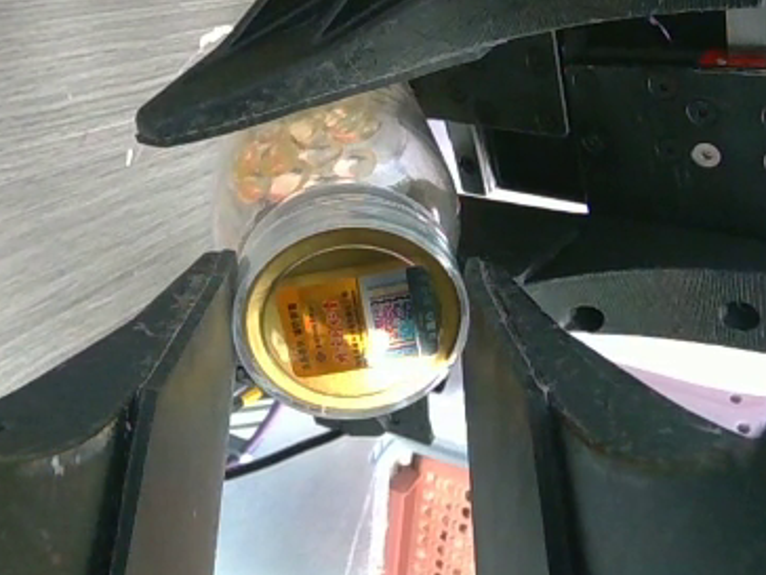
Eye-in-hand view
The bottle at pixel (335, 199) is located 19 mm from the end effector's fingertips.
